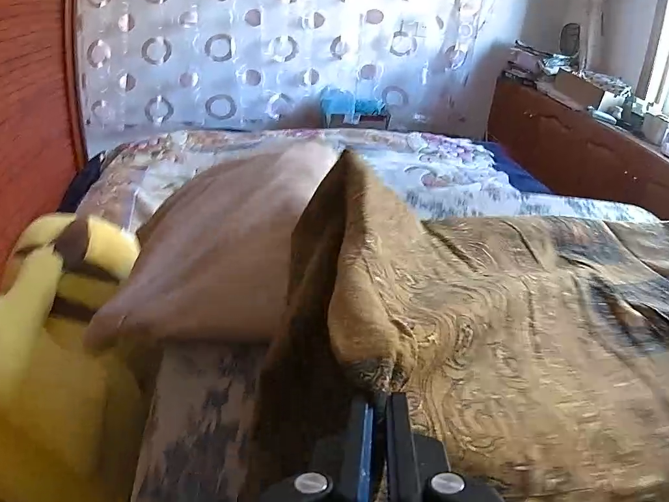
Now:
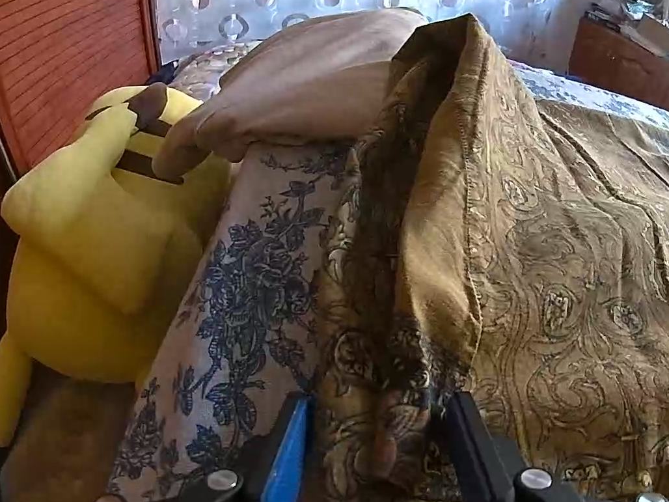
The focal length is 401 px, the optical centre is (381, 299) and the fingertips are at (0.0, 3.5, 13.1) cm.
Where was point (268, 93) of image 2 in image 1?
[176, 293]
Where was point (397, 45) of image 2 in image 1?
[298, 211]
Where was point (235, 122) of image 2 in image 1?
[150, 331]
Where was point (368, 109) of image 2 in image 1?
[272, 304]
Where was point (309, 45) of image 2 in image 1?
[217, 210]
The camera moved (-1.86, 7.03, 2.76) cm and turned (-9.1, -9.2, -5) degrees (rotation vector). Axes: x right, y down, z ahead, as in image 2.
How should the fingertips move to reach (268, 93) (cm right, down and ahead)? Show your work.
Match in image 1: (176, 293)
Lens distortion: too large to triangulate
Depth by eye: about 21.2 cm
Right of the camera: about -6.8 cm
Down from the camera: about -12.4 cm
Offset = (right, down, depth) - fingertips = (-6.8, -12.4, 21.2) - (0.0, 3.5, 13.1) = (-6.8, -15.9, 8.1) cm
Would closing now pinch that exact spot? no
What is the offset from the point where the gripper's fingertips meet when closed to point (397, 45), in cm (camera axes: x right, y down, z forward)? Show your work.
Match in image 1: (298, 211)
Lens distortion: too large to triangulate
Depth by eye: about 25.6 cm
Right of the camera: about 1.2 cm
Down from the camera: about -18.9 cm
Offset = (right, down, depth) - fingertips = (1.2, -18.9, 25.6) - (0.0, 3.5, 13.1) = (1.2, -22.4, 12.5) cm
Would closing now pinch that exact spot? no
